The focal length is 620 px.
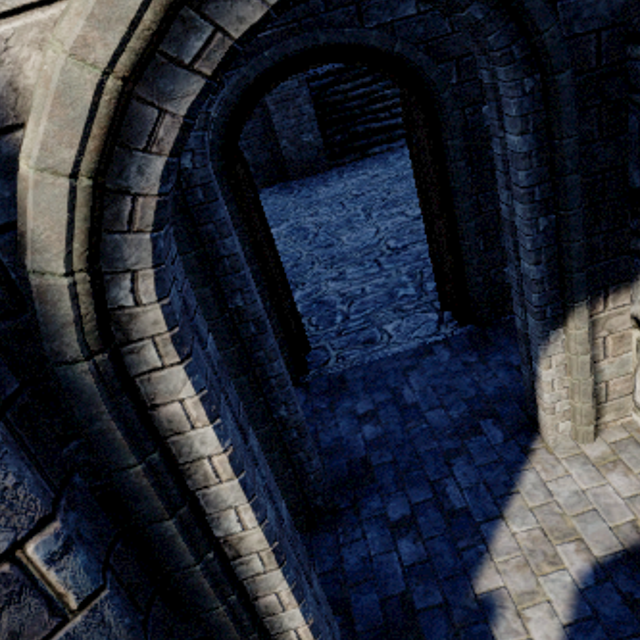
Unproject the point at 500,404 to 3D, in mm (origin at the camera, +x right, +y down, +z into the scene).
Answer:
(1536, 731, 5022)

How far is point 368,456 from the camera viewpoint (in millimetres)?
4912

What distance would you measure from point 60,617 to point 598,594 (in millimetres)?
2863

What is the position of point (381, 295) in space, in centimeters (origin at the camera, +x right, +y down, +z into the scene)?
(81, -26, 789)

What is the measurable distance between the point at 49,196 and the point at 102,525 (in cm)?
84

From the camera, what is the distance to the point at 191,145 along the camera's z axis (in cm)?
341

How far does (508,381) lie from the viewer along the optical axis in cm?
530

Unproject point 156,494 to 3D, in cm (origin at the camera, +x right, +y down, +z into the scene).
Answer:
(-44, 49, 168)

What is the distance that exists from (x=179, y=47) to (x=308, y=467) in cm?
323

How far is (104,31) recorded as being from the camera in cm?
130

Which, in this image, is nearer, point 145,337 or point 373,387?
point 145,337

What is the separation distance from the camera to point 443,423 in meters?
5.02

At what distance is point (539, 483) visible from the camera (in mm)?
4041

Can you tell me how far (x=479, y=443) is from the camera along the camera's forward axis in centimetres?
464

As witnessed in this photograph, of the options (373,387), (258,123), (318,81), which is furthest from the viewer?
(318,81)

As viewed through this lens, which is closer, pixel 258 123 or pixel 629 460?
pixel 629 460

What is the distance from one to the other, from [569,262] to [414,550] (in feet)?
6.81

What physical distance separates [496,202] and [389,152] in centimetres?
1023

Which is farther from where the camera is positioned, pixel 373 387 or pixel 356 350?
pixel 356 350

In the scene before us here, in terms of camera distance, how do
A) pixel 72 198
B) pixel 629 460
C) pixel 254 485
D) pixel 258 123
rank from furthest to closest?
1. pixel 258 123
2. pixel 629 460
3. pixel 254 485
4. pixel 72 198

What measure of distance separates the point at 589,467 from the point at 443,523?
43.5 inches

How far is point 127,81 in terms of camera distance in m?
1.40

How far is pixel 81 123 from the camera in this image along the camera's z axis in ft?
4.42
